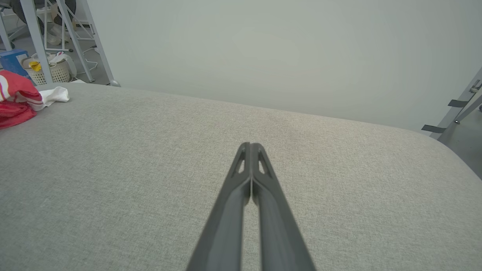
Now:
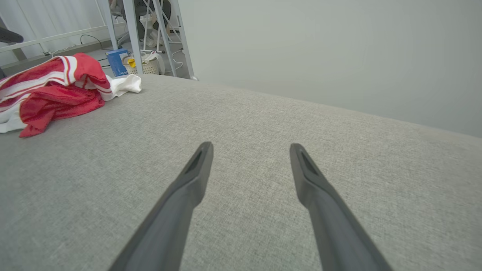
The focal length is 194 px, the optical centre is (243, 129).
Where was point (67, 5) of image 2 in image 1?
out of view
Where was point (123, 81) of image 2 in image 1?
[51, 93]
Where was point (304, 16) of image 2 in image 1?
[203, 35]
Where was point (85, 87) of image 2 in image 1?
[16, 100]
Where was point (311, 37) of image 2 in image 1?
[210, 51]
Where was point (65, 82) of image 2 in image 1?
[0, 98]
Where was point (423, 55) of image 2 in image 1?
[279, 65]
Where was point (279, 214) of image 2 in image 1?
[178, 161]
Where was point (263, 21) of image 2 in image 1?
[173, 36]
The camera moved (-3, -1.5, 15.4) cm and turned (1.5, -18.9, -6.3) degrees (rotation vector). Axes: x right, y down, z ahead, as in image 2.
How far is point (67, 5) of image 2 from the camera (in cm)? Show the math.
Same point in image 1: out of view, so can't triangulate
Depth by eye ≈ 202.1 cm
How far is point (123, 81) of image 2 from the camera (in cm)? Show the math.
Same point in image 1: (51, 93)
Lens distortion: too large to triangulate
Depth by eye ≈ 33.6 cm
